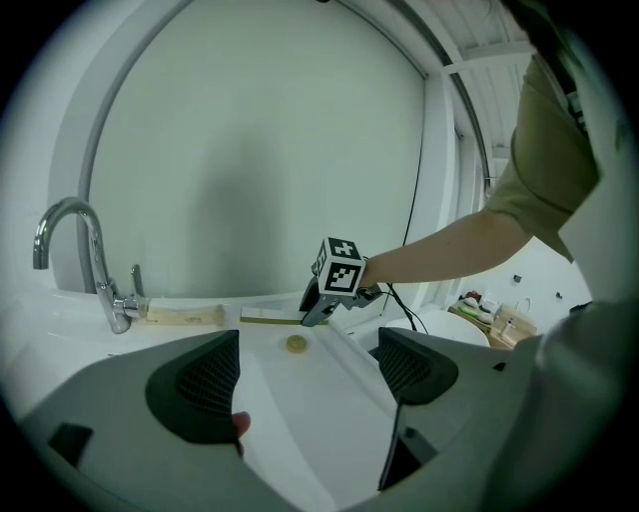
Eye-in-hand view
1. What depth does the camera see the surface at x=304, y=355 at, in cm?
28.7 cm
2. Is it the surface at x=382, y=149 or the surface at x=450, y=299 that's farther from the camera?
The surface at x=450, y=299
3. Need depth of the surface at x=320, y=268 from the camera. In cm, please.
24.0 cm
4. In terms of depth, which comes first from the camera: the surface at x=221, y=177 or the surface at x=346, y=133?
The surface at x=221, y=177
